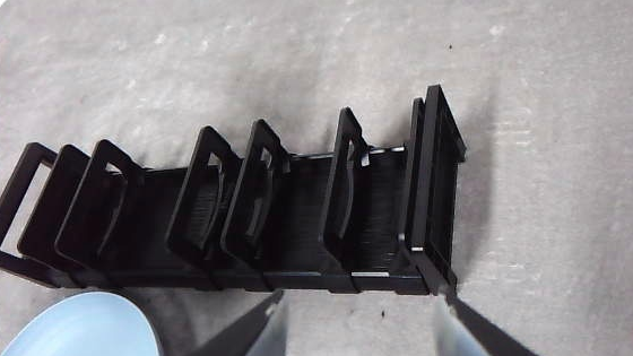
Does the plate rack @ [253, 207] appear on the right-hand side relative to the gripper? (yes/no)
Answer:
no
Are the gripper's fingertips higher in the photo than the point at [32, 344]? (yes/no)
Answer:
yes
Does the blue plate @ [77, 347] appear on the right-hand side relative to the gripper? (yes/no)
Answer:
no
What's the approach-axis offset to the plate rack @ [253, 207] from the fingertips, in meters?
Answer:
0.248 m
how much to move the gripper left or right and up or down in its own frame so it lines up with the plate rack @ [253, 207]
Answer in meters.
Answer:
left 0.083 m, down 0.071 m
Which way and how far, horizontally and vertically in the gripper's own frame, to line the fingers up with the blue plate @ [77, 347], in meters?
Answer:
left 0.248 m, down 0.206 m
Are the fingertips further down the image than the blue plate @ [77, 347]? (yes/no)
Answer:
no
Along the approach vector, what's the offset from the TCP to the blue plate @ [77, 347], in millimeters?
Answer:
256 mm
